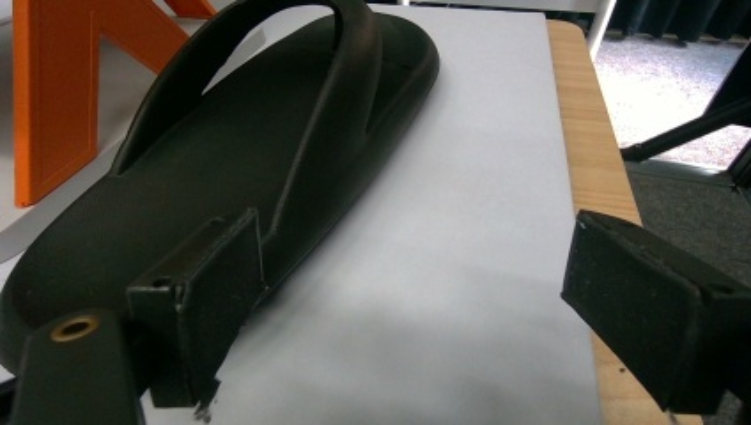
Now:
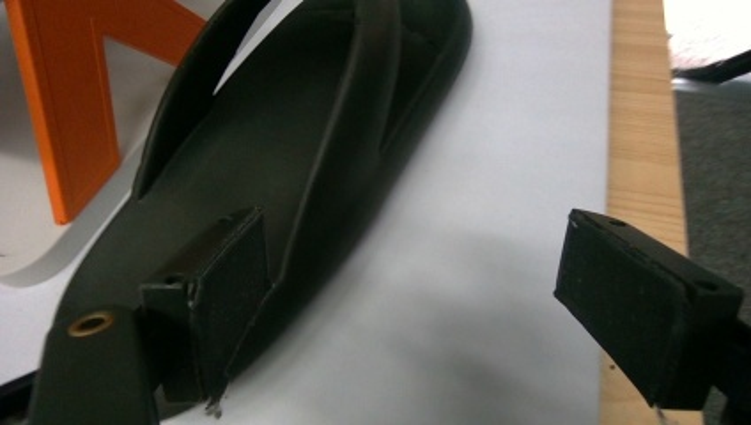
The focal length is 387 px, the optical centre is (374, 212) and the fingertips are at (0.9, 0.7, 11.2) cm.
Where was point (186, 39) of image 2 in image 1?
[173, 50]
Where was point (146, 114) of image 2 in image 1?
[125, 118]
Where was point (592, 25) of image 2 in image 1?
[539, 67]
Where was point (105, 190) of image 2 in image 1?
[77, 176]
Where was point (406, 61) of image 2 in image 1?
[383, 76]
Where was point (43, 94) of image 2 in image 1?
[31, 70]
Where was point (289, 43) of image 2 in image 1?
[273, 64]
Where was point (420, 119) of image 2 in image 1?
[399, 119]
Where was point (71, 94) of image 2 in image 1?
[60, 76]
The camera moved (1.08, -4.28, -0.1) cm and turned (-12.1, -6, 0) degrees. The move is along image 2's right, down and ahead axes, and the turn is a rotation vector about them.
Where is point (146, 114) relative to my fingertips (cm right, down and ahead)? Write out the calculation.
Match in image 1: (125, 118)
Lens distortion: small
Without the rotation = (125, 118) rotated by (12.1, 6, 0) degrees = (163, 34)
Disparity in y = 34 - 114 = -80 px
Pixels from centre = 34 - 212 = -178 px
Depth = (focal length · move down - pixels from centre · move ahead) / disparity = (387 · (-4.28) - (-178) · (-0.1)) / (-80) = (-1656.36 - 17.8) / (-80) = -1674.16 / (-80) = 20.9 cm
Right of the camera ≈ -12.4 cm
Down from the camera ≈ -5.4 cm
Offset = (right, down, depth) - fingertips = (-12.4, -5.4, 20.9) - (0.9, 0.7, 11.2) = (-13.3, -6.1, 9.7) cm
If I closed now, would that point be between the fingertips? no
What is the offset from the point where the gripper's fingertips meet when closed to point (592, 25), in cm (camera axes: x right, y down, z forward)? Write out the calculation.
Match in image 1: (539, 67)
Lens distortion: small
Without the rotation = (539, 67) rotated by (12.1, 6, 0) degrees = (612, -48)
Disparity in y = -48 - 25 = -73 px
Pixels from centre = -48 - 212 = -260 px
Depth = (focal length · move down - pixels from centre · move ahead) / disparity = (387 · (-4.28) - (-260) · (-0.1)) / (-73) = (-1656.36 - 26) / (-73) = -1682.36 / (-73) = 23.0 cm
Right of the camera ≈ 13.1 cm
Down from the camera ≈ -11.2 cm
Offset = (right, down, depth) - fingertips = (13.1, -11.2, 23.0) - (0.9, 0.7, 11.2) = (12.2, -11.9, 11.8) cm
If I closed now, would that point be between the fingertips? no
